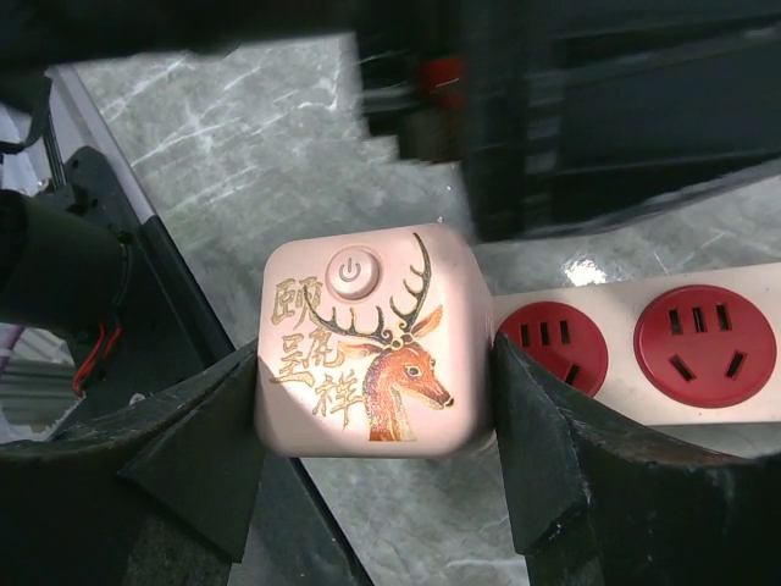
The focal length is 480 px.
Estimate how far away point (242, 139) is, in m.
0.272
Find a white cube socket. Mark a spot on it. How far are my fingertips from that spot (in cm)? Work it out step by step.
Where the fingertips would meet: pixel (382, 350), depth: about 14.9 cm
White cube socket: pixel (378, 326), depth: about 11.5 cm
Forward = object depth - fingertip depth = 11.5 - 14.9 = -3.4 cm
Right of the fingertips: about 0.0 cm
Down from the fingertips: about -1.0 cm
Distance = sqrt(forward^2 + right^2 + down^2) = sqrt((-3.4)^2 + 0.0^2 + (-1.0)^2) = 3.5 cm
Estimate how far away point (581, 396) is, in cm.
9.7
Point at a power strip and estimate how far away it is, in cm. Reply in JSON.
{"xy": [614, 305], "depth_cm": 15.4}
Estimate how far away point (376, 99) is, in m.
0.083
